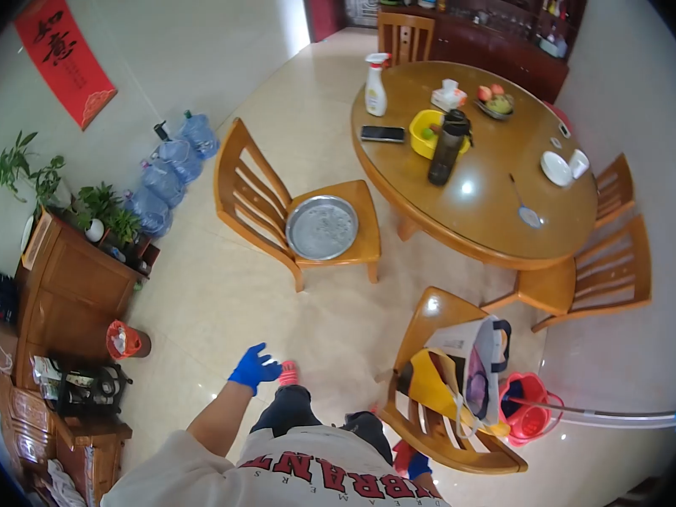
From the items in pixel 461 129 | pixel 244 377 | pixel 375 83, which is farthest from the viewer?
pixel 375 83

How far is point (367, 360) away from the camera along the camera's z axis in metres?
1.271

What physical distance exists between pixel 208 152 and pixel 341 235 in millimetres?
1606

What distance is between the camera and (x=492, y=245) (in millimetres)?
764

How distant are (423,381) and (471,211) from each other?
54.2 cm

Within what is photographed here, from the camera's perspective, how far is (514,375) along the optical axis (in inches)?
37.50

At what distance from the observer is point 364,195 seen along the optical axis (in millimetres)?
1167

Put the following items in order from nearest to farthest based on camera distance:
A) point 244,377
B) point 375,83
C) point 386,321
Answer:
1. point 244,377
2. point 375,83
3. point 386,321

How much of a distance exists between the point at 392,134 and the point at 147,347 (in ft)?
6.604

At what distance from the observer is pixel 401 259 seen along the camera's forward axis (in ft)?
4.906

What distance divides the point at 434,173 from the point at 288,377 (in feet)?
3.903

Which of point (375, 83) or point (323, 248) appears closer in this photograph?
point (375, 83)

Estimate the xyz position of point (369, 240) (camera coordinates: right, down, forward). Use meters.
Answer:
(0.131, -0.053, 1.083)

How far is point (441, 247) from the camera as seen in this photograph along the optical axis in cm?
148.2

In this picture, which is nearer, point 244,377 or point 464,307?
point 244,377

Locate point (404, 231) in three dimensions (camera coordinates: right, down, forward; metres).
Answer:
(0.405, -0.132, 1.555)

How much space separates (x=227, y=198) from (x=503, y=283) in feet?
5.684

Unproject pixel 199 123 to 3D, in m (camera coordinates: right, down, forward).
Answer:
(-1.156, -1.082, 1.749)

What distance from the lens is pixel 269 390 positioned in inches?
47.93

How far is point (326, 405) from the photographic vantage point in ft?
3.983

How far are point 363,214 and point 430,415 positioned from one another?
0.828 metres

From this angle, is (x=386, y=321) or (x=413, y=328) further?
(x=386, y=321)

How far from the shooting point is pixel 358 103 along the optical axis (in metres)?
0.976
